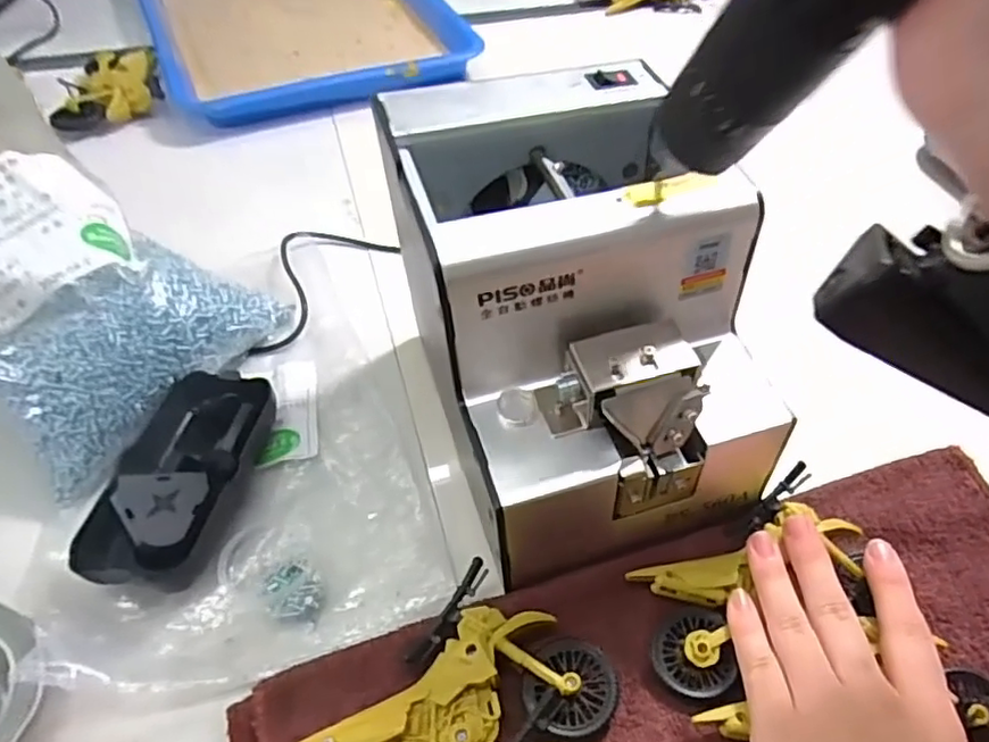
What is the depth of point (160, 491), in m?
0.30
